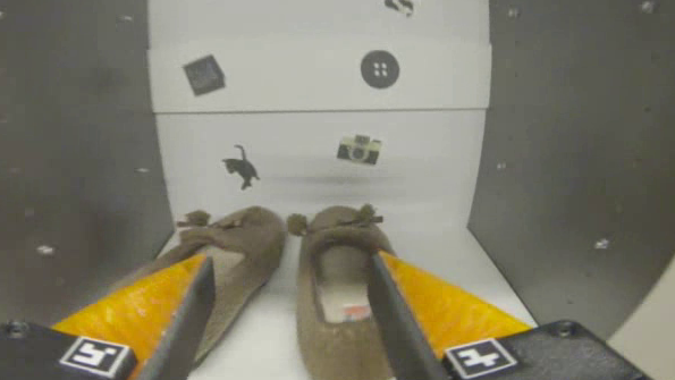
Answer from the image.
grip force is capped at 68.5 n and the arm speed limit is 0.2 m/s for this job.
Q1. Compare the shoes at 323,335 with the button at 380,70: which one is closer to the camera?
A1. the shoes

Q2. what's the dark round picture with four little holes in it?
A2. button

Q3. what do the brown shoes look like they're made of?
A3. they look like they're made of a soft, suede-like material.

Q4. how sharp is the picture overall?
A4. it's a bit soft and blurry, with not much fine detail.

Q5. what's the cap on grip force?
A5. the grip force is capped at 68.5 n.

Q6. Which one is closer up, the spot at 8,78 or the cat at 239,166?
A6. the spot at 8,78

